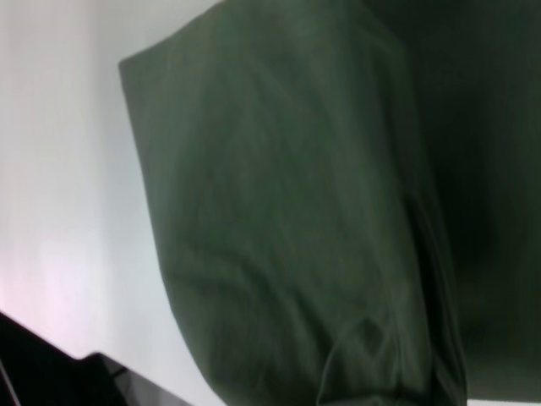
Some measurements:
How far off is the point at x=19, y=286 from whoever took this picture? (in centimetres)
59.7 centimetres.

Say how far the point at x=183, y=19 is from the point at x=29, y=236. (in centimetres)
34.0 centimetres.

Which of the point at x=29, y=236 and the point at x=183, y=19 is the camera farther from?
The point at x=29, y=236.

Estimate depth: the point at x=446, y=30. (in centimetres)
22.7 centimetres.

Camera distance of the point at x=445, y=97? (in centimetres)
23.1 centimetres.

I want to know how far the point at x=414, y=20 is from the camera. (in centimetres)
23.5 centimetres.

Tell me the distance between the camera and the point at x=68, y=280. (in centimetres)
51.0 centimetres.

